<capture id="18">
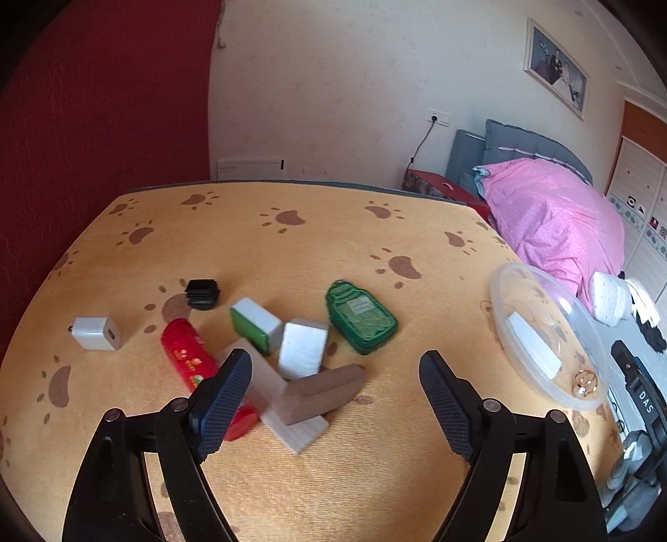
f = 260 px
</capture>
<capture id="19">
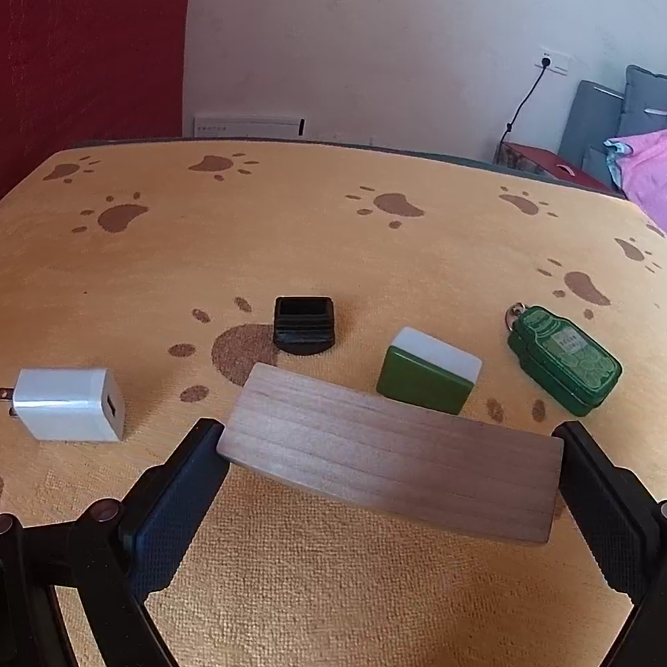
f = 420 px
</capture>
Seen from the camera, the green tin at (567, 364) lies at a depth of 200 millimetres.
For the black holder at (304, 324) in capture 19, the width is 29 millimetres.
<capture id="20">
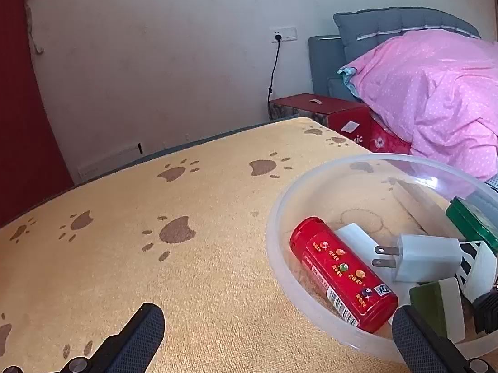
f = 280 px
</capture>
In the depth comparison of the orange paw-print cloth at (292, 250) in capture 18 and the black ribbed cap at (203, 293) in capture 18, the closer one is the black ribbed cap.
